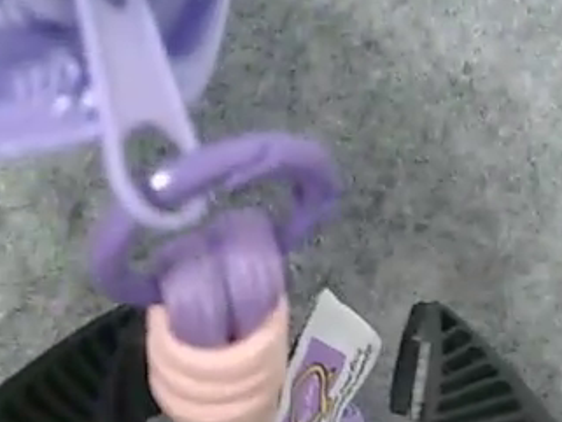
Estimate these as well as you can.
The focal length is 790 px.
The scene depth at the spot at <34, 396> is 103 mm.
Judging by eye, the pink bead near <216, 377> is 116 mm from the camera.
The spot at <368, 172> is at a depth of 219 mm.
